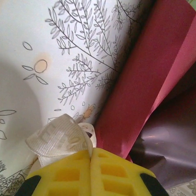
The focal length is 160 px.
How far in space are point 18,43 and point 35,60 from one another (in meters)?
0.013

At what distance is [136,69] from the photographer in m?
0.140

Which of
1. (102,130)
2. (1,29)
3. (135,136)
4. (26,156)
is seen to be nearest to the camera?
(1,29)

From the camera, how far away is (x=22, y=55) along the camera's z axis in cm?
7.4

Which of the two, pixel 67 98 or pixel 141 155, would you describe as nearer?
pixel 67 98

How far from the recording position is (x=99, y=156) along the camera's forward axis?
0.082 metres

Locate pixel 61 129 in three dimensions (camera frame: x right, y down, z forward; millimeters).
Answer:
(-23, 20, 98)

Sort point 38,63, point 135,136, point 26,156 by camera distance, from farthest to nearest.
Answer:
point 135,136 → point 26,156 → point 38,63

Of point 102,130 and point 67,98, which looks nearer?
point 67,98

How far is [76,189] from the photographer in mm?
57

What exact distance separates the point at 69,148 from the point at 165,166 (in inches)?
5.08

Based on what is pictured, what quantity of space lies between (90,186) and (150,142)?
130mm

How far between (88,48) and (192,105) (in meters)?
0.099

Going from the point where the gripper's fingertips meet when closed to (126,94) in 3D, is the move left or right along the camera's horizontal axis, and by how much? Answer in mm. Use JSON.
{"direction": "right", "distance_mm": 30}

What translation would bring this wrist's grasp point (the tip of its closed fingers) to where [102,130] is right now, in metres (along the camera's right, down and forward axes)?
(0.010, 0.000, 0.076)

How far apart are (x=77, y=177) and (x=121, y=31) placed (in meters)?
0.124

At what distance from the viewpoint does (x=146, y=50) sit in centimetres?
13.3

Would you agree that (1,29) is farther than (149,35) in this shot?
No

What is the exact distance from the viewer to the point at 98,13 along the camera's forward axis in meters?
0.105

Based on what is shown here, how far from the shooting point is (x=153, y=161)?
18.1 cm

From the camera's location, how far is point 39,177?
6.1 centimetres

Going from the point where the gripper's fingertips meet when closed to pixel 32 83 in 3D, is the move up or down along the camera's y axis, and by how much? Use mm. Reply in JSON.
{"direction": "up", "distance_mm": 43}

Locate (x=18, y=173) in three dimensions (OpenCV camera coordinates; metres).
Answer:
(-0.061, 0.058, 0.116)

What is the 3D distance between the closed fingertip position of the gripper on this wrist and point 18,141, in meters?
0.048

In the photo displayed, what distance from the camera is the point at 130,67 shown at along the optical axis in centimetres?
14.8

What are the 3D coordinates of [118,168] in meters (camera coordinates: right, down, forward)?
(0.009, 0.032, 0.072)
